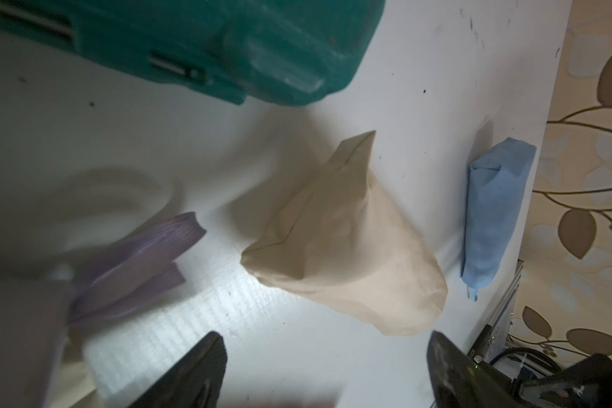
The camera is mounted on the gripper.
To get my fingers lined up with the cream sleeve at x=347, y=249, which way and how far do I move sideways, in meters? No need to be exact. right 0.01
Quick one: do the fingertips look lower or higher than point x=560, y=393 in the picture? higher
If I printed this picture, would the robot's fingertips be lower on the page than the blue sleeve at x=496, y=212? yes
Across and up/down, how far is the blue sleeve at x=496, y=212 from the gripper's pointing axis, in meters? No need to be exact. right 0.18 / down 0.03
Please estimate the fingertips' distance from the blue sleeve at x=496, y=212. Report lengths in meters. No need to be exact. 0.24
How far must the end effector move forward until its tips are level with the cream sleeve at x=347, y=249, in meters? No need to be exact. 0.02
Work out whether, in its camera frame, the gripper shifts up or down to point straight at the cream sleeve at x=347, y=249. up
